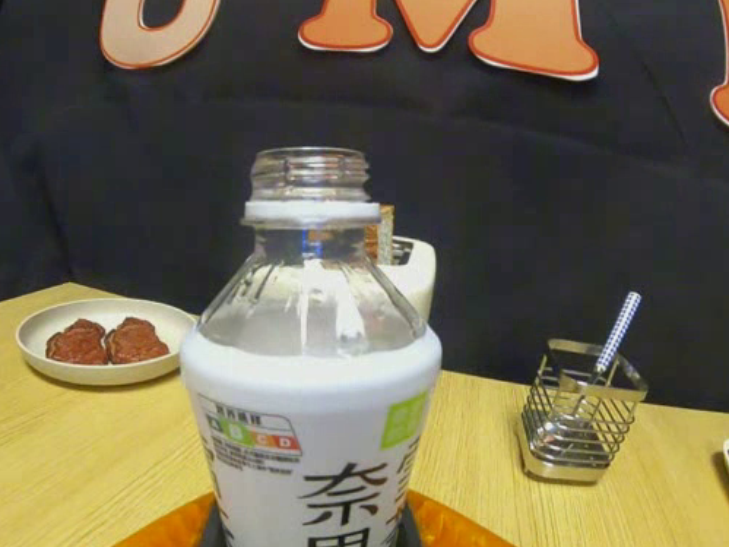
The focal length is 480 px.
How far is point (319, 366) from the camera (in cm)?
8.0
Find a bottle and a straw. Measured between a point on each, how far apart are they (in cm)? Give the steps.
Bottle: at (311, 445), depth ≈ 8.3 cm
Straw: at (621, 329), depth ≈ 30.0 cm
Gap across the image ≈ 22.5 cm
Depth gap = 30.0 - 8.3 = 21.7 cm
Total distance = √(gap across the image² + depth gap²) = √(22.5² + 21.7²) = 31.3 cm
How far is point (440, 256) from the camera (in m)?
0.476
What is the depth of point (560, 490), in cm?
27.1
